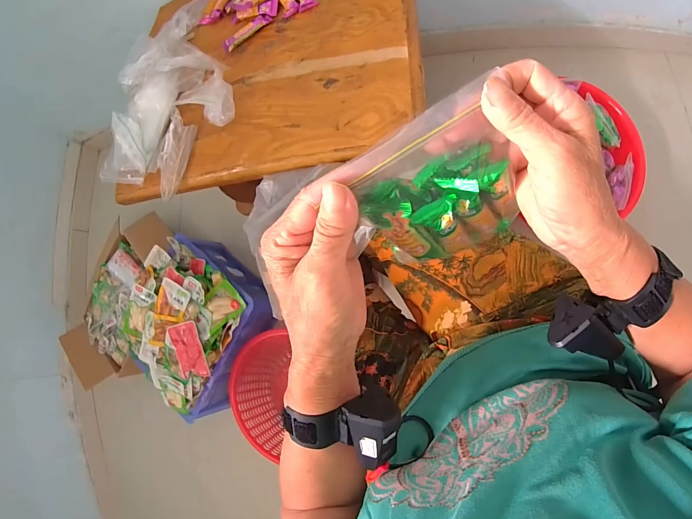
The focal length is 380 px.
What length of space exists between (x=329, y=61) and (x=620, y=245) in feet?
1.516

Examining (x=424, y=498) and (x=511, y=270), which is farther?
(x=511, y=270)

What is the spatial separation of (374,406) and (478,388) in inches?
5.16

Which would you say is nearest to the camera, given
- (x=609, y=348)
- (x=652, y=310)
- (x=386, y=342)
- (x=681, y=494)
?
(x=681, y=494)

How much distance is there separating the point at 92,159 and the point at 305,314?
169.2 cm

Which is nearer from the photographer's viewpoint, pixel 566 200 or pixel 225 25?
pixel 566 200

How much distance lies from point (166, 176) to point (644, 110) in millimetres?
1165

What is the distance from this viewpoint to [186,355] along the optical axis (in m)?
0.835

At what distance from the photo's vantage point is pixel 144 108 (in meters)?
0.564

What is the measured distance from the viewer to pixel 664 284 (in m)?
0.192

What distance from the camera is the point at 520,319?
0.393 meters

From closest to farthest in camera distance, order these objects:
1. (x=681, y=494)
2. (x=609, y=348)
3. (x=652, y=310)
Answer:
(x=681, y=494), (x=652, y=310), (x=609, y=348)

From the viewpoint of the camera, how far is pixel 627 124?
0.621 metres

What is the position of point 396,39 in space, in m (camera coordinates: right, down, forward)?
(0.065, -0.310, 0.465)

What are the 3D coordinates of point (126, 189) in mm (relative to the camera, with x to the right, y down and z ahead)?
(-419, -127, 620)

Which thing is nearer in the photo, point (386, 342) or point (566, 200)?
point (566, 200)

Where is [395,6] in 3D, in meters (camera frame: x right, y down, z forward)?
(0.065, -0.378, 0.469)

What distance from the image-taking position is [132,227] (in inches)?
42.24

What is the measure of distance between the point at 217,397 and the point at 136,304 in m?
0.322

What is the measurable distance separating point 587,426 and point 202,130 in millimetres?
624

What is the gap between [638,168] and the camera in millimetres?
622

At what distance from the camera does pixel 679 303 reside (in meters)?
0.197

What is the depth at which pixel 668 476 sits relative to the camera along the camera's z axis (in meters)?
0.118
